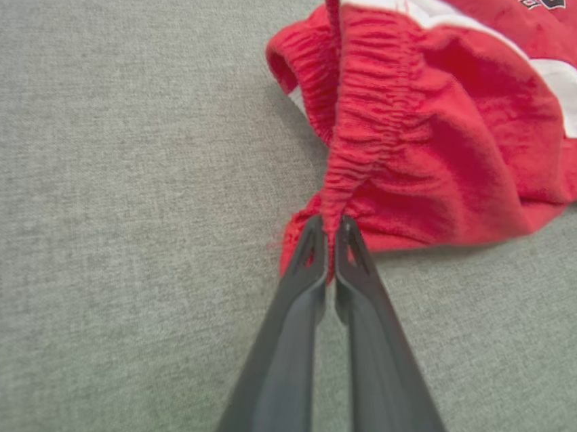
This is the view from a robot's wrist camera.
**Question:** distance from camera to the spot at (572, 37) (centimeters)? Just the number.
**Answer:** 20.0

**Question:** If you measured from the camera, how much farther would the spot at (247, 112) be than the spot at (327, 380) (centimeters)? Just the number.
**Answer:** 4.3

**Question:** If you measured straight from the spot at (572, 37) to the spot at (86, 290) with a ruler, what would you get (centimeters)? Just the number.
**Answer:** 31.0

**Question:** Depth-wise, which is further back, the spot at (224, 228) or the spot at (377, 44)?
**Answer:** spot at (224, 228)

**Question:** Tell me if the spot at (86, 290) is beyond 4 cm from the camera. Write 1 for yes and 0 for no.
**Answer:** 1

